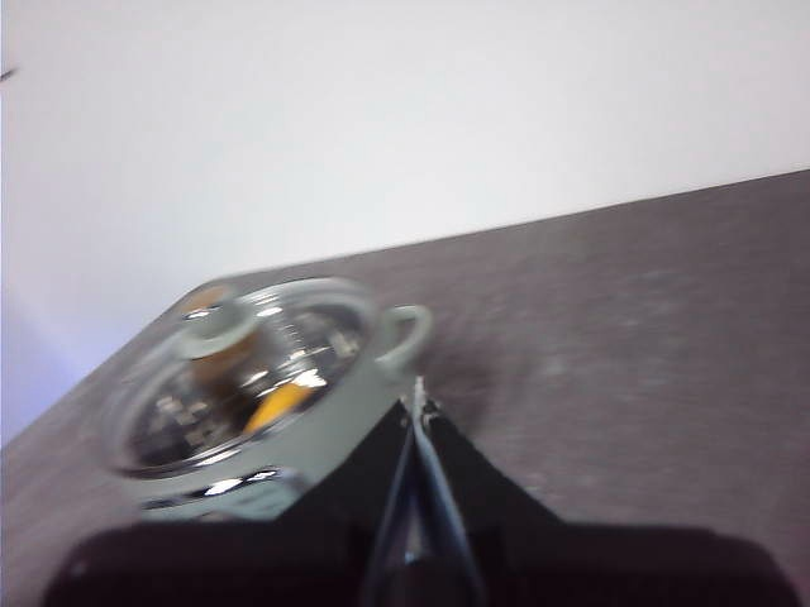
I need to line up with the lid at (246, 361). How far sideways? [cm] Positive means right.

-16.0

What's the remaining forward stroke to the lid at (246, 361)? [cm]

37.1

